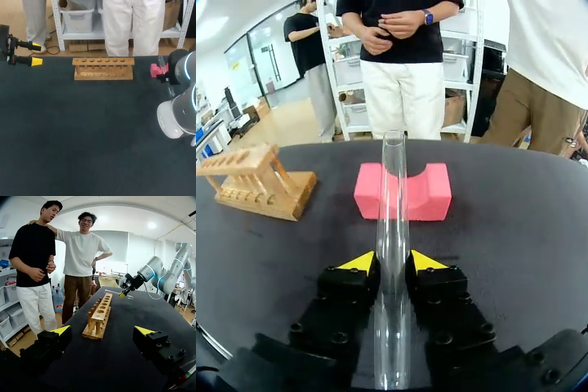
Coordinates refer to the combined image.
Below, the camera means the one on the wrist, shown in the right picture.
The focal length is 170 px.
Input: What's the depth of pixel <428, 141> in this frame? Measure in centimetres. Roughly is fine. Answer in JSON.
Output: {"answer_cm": 25}
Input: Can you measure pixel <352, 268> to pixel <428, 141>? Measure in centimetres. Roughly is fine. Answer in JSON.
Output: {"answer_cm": 22}
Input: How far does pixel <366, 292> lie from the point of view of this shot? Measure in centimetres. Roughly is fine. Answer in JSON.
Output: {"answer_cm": 7}
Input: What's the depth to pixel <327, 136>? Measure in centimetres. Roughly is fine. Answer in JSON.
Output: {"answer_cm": 158}
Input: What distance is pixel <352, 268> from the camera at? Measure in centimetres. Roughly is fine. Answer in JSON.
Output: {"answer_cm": 8}
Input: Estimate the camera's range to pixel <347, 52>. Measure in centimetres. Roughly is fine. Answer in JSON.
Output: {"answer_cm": 121}
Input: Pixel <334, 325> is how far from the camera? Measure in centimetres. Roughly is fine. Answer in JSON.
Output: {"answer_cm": 5}
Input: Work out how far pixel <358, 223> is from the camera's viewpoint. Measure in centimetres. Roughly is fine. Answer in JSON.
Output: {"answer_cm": 17}
